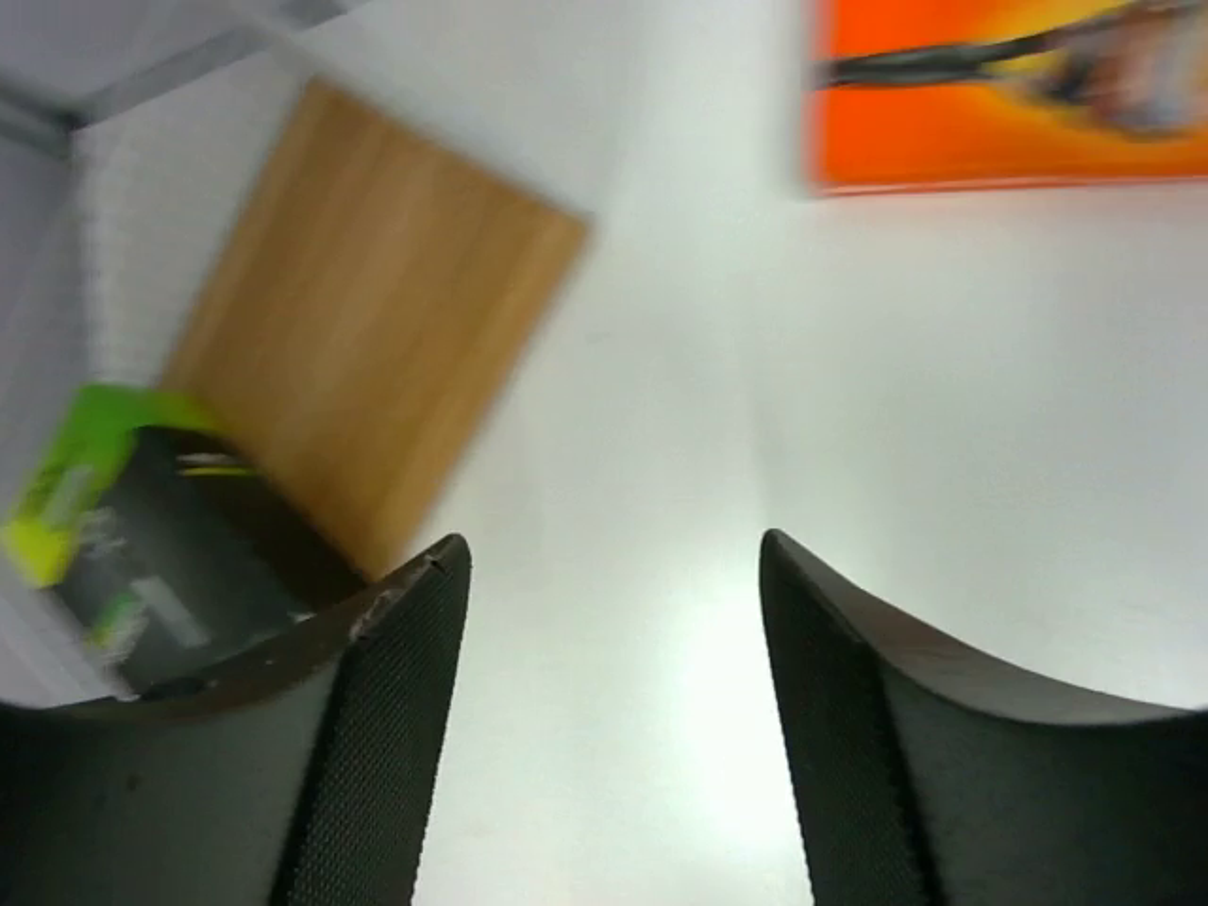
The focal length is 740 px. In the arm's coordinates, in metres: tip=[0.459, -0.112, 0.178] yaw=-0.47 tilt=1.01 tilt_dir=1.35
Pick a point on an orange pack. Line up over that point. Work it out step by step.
Orange pack: pixel (937, 93)
Where the gripper would land: (759, 533)
Offset right in the picture ≈ 0.072 m
Offset up in the picture ≈ 0.157 m
Picture right, in the arm's axes = (cos(yaw), sin(yaw)) = (cos(-0.47), sin(-0.47)) = (0.892, -0.453)
Picture up, in the arm's axes = (-sin(yaw), cos(yaw)) = (0.453, 0.892)
Move = offset right · picture right + offset up · picture up = 0.072 · (0.892, -0.453) + 0.157 · (0.453, 0.892) = (0.135, 0.107) m
New position = tip + move = (0.459, -0.112) + (0.135, 0.107) = (0.594, -0.005) m
Length of the move = √(0.135² + 0.107²) = 0.172 m
Lined up to begin with (within 0.02 m)? 0.172 ≥ 0.02, so no
